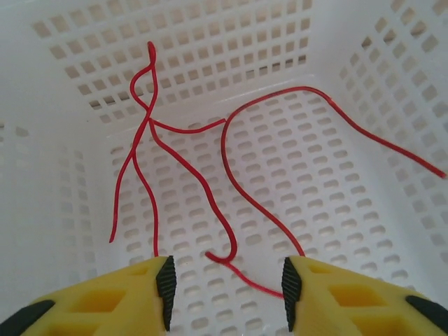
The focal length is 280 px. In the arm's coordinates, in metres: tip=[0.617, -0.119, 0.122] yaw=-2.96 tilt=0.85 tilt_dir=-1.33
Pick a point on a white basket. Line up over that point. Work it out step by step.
White basket: pixel (210, 42)
Going straight down, the gripper lands at: (238, 276)
Offset right in the picture ≈ -0.011 m
Offset up in the picture ≈ 0.137 m
Picture right, in the arm's axes = (cos(yaw), sin(yaw)) = (cos(-2.96), sin(-2.96)) = (-0.984, -0.181)
Picture up, in the arm's axes = (-sin(yaw), cos(yaw)) = (0.181, -0.984)
Move = offset right * picture right + offset up * picture up = -0.011 * (-0.984, -0.181) + 0.137 * (0.181, -0.984) = (0.036, -0.133) m
Target = tip + move = (0.617, -0.119) + (0.036, -0.133) = (0.653, -0.252) m
Distance to move = sqrt(0.036^2 + (-0.133)^2) = 0.138 m
Lined up to begin with (within 0.02 m)? 0.138 >= 0.02, so no
